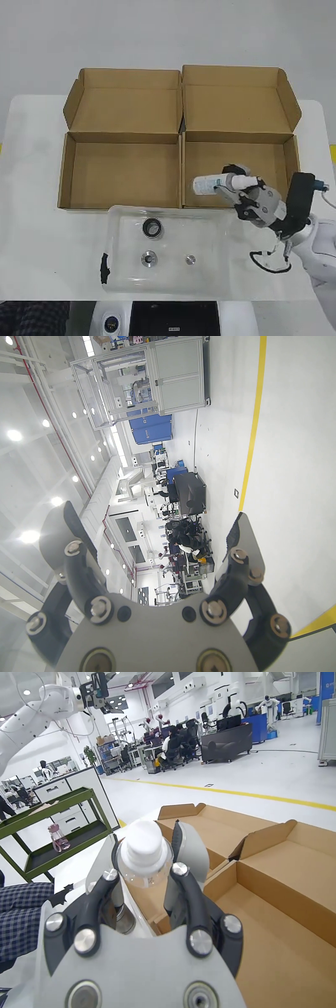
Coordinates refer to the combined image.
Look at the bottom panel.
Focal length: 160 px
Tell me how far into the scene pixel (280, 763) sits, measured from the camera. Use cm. 270.1 centimeters
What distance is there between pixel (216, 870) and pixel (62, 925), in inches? 12.1 inches
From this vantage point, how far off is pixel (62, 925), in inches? 2.5 inches
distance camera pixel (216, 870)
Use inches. 13.1 inches
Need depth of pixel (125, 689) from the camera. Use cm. 568.9 centimeters
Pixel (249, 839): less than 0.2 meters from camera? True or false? False
